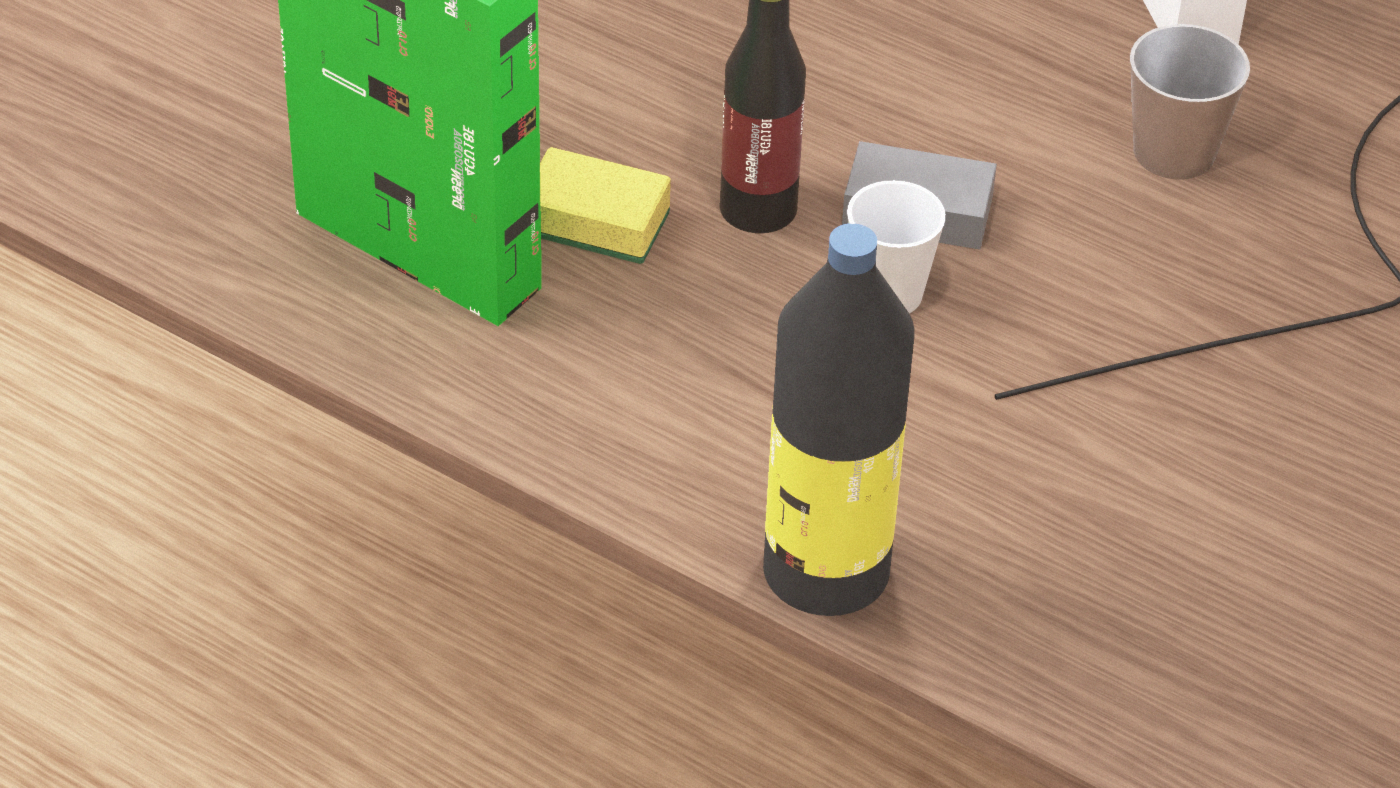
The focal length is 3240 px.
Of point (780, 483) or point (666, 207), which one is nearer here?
point (780, 483)

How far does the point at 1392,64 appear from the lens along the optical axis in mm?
2637

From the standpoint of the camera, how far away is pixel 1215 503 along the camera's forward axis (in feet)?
7.535

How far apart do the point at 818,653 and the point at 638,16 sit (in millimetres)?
673

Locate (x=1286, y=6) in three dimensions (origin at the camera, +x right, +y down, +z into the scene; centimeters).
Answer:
(48.6, -32.1, 268.6)

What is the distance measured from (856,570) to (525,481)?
0.260 m

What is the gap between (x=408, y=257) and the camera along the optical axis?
2.420 meters

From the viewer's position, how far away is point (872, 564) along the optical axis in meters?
2.192

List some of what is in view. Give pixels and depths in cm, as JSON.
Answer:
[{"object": "sponge", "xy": [601, 205], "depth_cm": 244.2}, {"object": "cup", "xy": [1183, 97], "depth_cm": 255.8}]

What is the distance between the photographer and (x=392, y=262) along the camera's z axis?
2.437m

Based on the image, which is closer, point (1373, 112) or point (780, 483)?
point (780, 483)

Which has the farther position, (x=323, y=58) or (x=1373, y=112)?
(x=1373, y=112)

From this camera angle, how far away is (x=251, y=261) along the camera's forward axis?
2.443 meters

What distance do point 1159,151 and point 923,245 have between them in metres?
0.260

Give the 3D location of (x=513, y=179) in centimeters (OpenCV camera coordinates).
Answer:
(-13.3, -15.3, 231.8)

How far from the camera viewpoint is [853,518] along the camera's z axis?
84.47 inches

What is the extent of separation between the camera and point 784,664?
3059mm

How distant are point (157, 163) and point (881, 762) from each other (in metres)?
0.911
